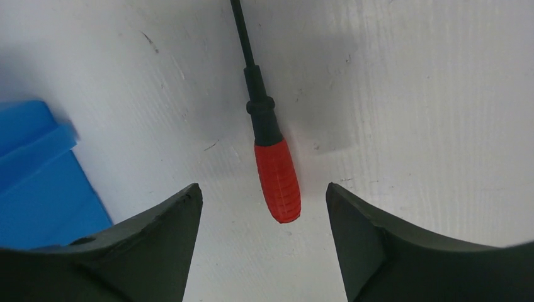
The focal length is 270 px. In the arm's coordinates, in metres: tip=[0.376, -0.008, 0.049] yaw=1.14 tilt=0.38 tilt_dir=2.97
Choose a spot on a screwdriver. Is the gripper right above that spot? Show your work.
Screwdriver: at (277, 173)
Going straight down, the gripper lands at: (267, 173)
Error right in the image ~ 0.005 m
Error up in the image ~ 0.000 m
Image right, in the arm's axes = (cos(yaw), sin(yaw)) = (cos(1.14), sin(1.14)) = (0.418, 0.909)
Image up, in the arm's axes = (-sin(yaw), cos(yaw)) = (-0.909, 0.418)
Move = error right * image right + error up * image up = 0.005 * (0.418, 0.909) + 0.000 * (-0.909, 0.418) = (0.002, 0.005) m
Target = tip + move = (0.376, -0.008) + (0.002, 0.005) = (0.378, -0.003) m
Length of the move = sqrt(0.002**2 + 0.005**2) = 0.005 m
Lined up (within 0.02 m)? 0.005 < 0.02, so yes
